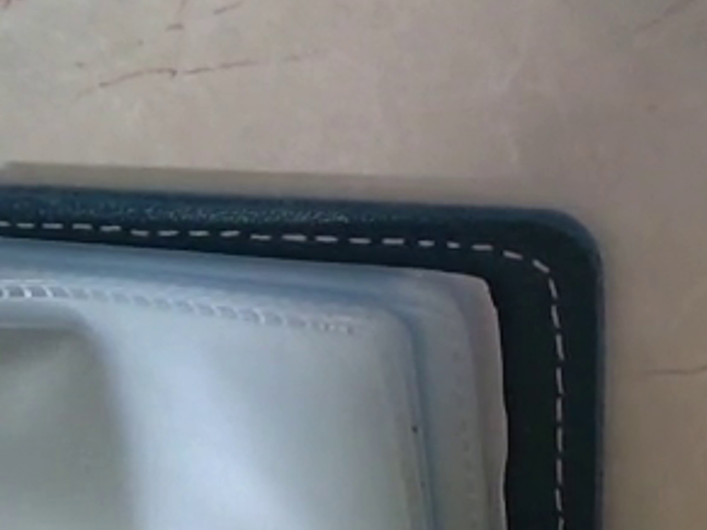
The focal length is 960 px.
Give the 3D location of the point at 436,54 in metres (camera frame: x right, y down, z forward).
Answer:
(0.007, -0.016, 0.076)

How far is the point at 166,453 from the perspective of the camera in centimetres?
9.6

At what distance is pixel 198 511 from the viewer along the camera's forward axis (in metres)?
0.097

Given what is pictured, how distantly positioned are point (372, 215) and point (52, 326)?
34mm

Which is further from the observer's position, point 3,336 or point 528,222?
point 3,336

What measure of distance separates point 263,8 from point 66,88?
21 mm

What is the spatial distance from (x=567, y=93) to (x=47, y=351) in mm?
56

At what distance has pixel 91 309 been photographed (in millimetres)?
93

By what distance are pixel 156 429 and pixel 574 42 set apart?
0.176 ft

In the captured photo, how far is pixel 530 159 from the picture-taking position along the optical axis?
0.076 metres

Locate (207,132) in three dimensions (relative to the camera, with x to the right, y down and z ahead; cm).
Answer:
(-1.2, -1.1, 8.7)

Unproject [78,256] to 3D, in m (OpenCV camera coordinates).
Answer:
(-0.025, -0.001, 0.094)

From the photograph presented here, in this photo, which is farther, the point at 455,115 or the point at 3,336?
the point at 3,336

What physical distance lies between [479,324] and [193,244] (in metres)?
0.028

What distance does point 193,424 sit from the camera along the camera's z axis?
93 mm

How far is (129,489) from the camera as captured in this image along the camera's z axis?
99 millimetres

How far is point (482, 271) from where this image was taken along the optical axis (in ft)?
0.257

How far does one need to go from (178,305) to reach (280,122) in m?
0.019

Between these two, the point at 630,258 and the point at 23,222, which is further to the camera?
the point at 23,222

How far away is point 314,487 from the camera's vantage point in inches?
3.51

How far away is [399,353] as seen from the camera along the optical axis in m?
0.080
